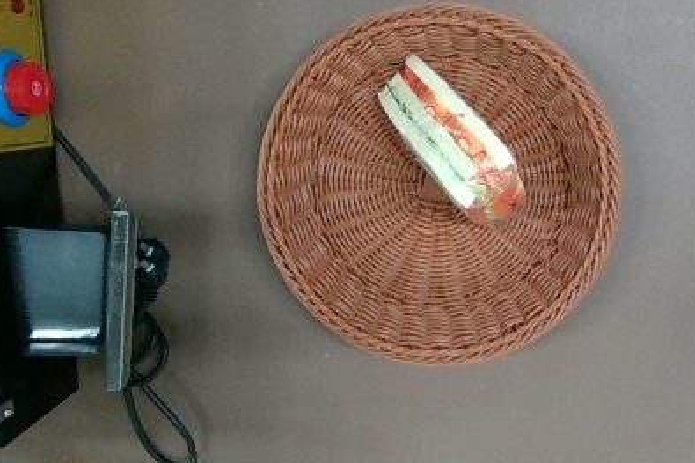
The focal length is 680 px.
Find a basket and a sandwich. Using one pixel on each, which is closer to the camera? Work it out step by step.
Basket: pixel (351, 277), depth ≈ 60.2 cm
Sandwich: pixel (451, 136), depth ≈ 49.8 cm
Comparison: 49.8 < 60.2
Closer to the camera: sandwich
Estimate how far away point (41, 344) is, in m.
0.565
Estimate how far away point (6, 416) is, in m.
0.531
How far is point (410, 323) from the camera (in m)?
0.598
